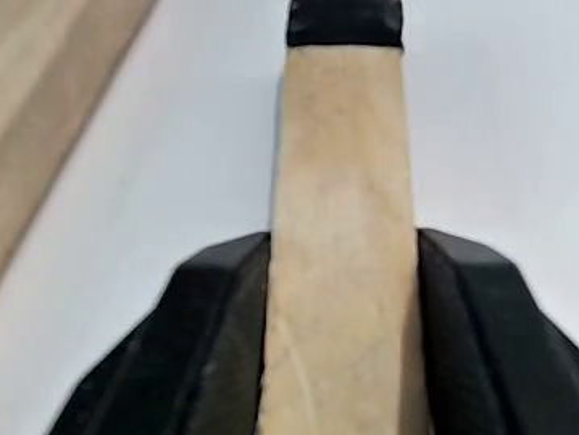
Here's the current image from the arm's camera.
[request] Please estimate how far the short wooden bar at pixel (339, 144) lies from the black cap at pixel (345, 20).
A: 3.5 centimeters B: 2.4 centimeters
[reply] A
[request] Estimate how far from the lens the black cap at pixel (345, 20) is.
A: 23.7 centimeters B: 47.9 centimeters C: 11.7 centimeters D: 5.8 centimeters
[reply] C
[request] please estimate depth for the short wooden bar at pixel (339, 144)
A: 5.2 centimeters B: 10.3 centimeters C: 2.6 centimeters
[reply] B
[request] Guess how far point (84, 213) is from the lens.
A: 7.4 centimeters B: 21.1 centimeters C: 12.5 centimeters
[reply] C
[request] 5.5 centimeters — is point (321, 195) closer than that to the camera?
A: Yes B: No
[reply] B
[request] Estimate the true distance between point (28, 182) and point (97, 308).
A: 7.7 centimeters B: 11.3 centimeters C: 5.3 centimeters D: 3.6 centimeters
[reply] D
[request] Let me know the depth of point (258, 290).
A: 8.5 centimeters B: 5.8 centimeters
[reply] A
